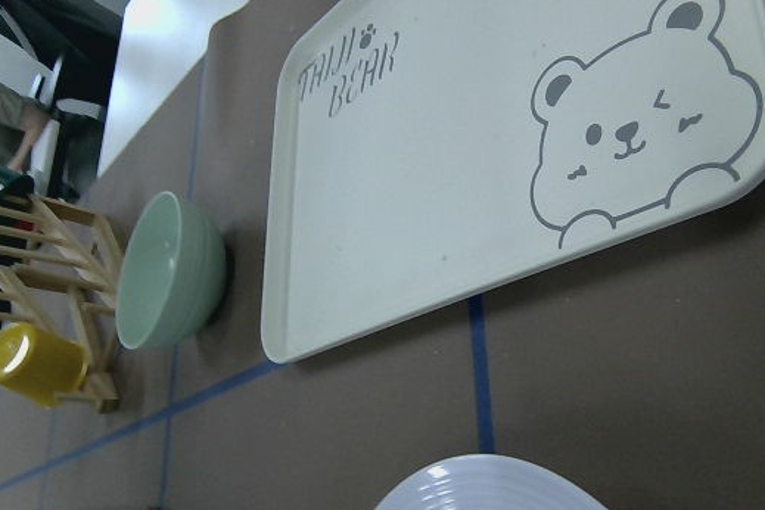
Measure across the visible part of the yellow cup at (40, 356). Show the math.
Real size: about 6.5 cm
Opposite edges: (24, 394), (50, 333)
Size in pixels = sqrt((50 - 24)^2 + (394 - 333)^2) = 66 px
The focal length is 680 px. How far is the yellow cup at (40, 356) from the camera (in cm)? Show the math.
Distance = focal length * real size / size in pixels = 680 * 6.5 / 66 = 67.0 cm
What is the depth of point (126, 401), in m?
0.700
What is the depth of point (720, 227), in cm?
26.4
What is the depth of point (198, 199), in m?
0.678
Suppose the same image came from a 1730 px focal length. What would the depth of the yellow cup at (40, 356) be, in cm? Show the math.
Distance = focal length * real size / size in pixels = 1730 * 6.5 / 66 = 170.4 cm
